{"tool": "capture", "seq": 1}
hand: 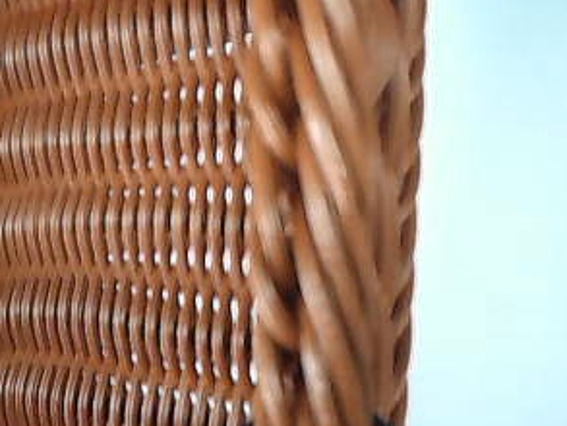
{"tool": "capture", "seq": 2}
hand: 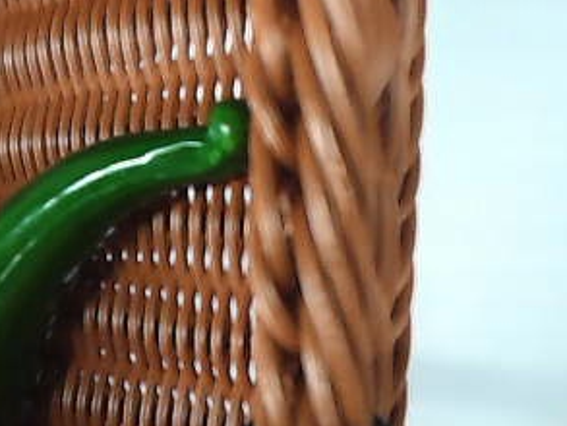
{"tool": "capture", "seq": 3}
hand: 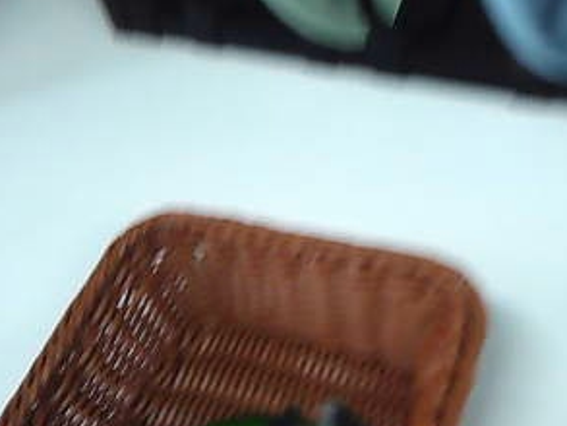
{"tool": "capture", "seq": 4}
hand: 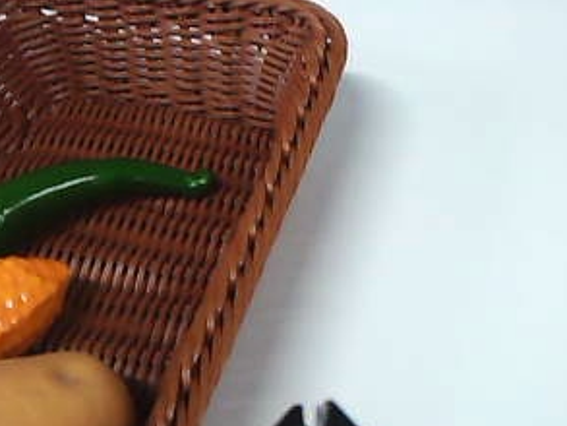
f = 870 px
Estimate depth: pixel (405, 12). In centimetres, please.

49.8 cm.

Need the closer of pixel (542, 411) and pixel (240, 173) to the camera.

Pixel (542, 411).

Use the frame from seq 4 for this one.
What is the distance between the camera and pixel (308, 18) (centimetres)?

39.2 cm.

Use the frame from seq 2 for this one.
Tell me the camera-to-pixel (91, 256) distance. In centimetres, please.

21.1 cm.

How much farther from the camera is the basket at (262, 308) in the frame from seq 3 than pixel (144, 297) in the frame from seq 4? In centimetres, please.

8.0 cm.

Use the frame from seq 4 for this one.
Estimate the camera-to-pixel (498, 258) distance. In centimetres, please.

38.0 cm.

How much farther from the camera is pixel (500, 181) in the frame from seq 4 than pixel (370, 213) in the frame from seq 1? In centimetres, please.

30.4 cm.

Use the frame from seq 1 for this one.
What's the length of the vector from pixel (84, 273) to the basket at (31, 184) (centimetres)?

3.2 cm.

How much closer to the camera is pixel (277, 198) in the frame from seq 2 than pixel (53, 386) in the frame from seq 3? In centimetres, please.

29.7 cm.

